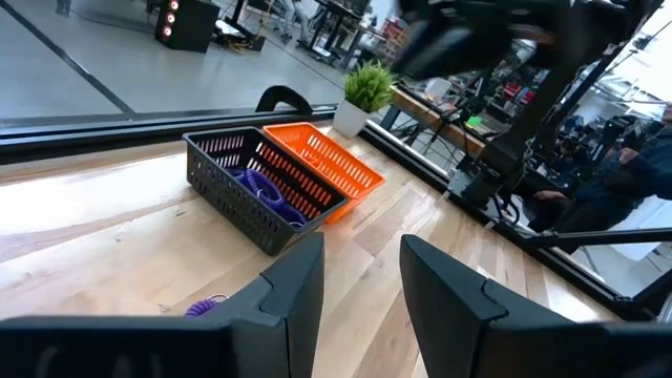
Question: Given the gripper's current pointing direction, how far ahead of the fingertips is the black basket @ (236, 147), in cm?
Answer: approximately 30.8 cm

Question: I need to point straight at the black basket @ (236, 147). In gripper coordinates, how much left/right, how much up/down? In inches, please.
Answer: left by 5.3 in, down by 1.3 in

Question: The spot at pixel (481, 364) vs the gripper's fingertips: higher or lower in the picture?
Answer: lower

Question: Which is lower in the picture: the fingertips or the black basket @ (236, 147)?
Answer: the fingertips

